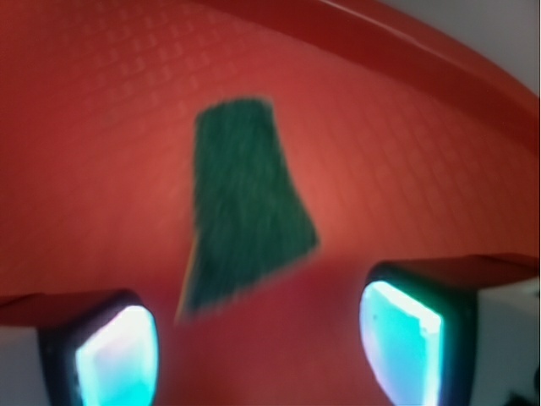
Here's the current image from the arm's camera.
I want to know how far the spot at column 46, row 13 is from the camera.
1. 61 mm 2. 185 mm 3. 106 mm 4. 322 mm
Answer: 3
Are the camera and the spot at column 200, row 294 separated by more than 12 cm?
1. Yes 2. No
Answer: 2
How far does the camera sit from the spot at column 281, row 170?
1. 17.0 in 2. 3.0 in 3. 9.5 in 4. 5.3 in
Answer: 2
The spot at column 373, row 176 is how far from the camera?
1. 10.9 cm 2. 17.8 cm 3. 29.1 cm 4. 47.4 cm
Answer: 1
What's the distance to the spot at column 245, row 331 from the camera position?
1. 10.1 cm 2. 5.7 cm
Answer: 1
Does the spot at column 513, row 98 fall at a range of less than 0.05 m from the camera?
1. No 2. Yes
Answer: 1
